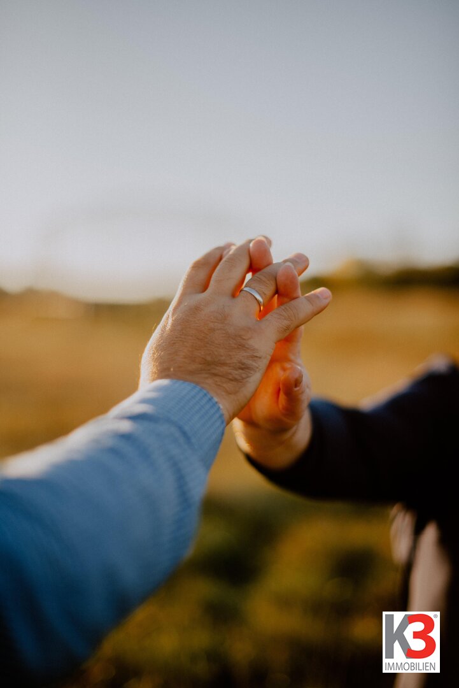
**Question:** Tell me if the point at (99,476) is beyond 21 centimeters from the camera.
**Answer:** Yes

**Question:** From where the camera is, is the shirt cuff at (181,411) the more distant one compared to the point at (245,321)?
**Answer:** No

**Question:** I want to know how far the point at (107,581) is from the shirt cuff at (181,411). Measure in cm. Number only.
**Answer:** 15.0

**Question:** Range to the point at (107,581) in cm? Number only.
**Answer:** 43.4

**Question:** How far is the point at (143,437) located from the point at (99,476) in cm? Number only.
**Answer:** 4.9

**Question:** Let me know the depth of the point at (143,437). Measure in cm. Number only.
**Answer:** 48.8

